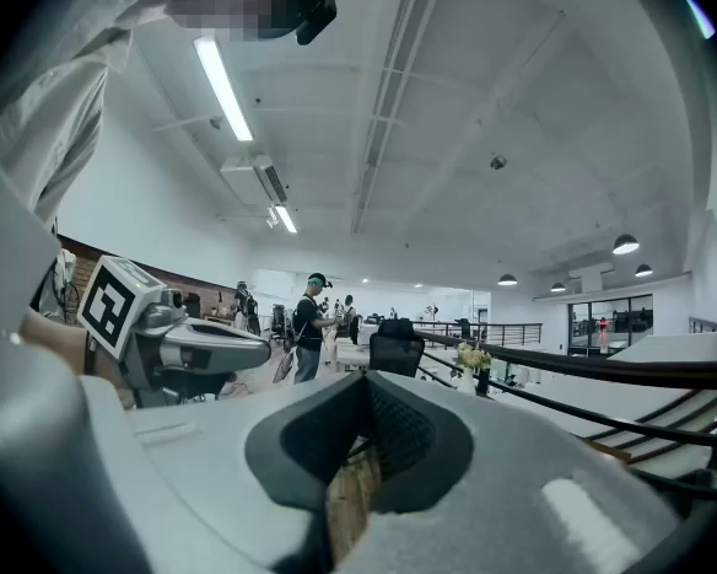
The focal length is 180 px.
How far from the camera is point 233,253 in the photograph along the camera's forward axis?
3.970m

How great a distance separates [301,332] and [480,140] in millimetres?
3296

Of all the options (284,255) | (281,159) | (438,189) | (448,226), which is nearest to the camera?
(281,159)

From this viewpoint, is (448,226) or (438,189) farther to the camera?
(448,226)

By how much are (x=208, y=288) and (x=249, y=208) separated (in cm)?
185.5

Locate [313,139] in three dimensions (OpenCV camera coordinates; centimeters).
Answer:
(-63.3, -200.4, 209.6)

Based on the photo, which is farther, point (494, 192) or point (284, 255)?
point (284, 255)

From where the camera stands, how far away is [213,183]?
252.3cm

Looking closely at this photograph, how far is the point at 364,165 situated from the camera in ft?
7.981

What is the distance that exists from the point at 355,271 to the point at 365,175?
242.3 centimetres

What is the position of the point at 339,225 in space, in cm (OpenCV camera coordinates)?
(-48.1, -152.7, 446.8)

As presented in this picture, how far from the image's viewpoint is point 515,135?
4.967ft

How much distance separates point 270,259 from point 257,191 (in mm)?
2391

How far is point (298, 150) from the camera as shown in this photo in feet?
7.489

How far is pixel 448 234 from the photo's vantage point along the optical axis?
427.9cm

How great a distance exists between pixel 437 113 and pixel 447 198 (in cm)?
172.8

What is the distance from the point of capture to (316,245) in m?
4.681

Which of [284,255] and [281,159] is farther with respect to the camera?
[284,255]

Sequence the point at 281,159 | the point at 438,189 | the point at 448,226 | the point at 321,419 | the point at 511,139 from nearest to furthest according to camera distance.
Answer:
the point at 321,419 → the point at 511,139 → the point at 281,159 → the point at 438,189 → the point at 448,226

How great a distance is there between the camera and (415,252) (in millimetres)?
4718

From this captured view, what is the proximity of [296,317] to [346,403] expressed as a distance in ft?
6.607

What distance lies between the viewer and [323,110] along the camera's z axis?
162.0cm

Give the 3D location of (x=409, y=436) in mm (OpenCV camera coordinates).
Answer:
(21, 65, 66)
